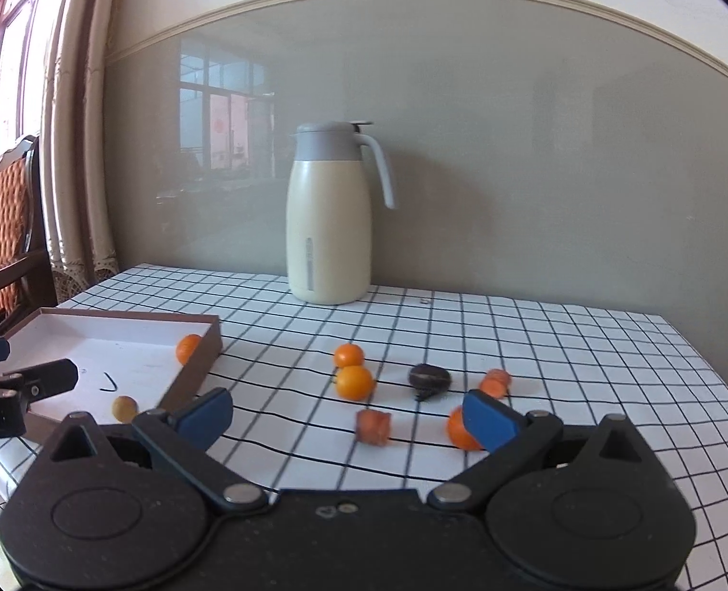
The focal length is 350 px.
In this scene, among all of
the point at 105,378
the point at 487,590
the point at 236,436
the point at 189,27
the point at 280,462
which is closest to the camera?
the point at 487,590

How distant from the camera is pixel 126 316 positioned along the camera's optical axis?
0.393 meters

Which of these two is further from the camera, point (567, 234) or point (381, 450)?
point (567, 234)

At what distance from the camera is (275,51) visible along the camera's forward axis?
0.533 metres

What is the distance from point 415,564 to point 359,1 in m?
0.706

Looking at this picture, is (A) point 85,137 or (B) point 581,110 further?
(A) point 85,137

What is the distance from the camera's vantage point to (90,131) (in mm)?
573

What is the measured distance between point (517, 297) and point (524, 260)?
6.8 centimetres

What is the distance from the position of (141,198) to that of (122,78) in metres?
0.334

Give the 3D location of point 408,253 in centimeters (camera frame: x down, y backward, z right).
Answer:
(-7.3, -61.4, 7.7)

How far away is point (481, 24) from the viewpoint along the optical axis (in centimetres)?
44.5

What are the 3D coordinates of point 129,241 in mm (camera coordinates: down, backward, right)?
(-142, -746, -583)

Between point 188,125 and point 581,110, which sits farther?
point 188,125

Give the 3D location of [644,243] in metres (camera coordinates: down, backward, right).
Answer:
(-0.099, -0.500, 0.514)

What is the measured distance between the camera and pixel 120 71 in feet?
1.960

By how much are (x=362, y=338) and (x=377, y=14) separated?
542 mm

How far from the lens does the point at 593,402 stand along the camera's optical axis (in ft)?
1.051

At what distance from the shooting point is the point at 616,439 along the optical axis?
0.070 m

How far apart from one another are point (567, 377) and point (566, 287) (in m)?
0.258

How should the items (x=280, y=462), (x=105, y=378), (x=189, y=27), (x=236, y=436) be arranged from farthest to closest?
1. (x=189, y=27)
2. (x=105, y=378)
3. (x=236, y=436)
4. (x=280, y=462)

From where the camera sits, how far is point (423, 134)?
0.540 meters

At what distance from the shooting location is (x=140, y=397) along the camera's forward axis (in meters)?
0.308

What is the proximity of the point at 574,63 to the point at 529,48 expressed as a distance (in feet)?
0.272
